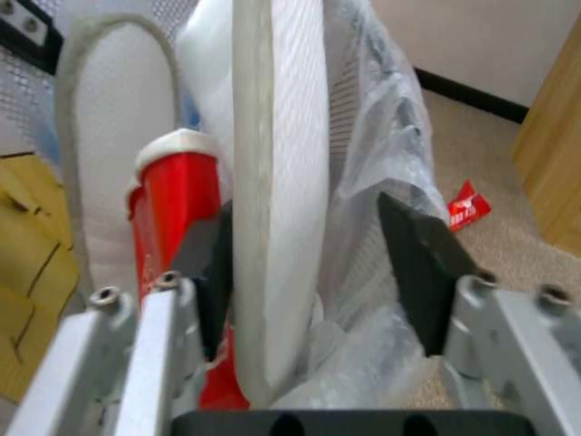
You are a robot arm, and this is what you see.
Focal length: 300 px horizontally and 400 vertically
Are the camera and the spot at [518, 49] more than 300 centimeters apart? No.
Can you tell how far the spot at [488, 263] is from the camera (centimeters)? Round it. Its depth is about 53 centimeters.
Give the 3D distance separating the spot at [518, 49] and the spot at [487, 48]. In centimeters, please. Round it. They're about 10 centimeters apart.
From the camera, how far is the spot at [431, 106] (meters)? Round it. Approximately 1.03 meters.
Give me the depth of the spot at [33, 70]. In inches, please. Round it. Roughly 6 inches from the viewpoint.
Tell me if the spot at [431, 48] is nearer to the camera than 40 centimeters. No.
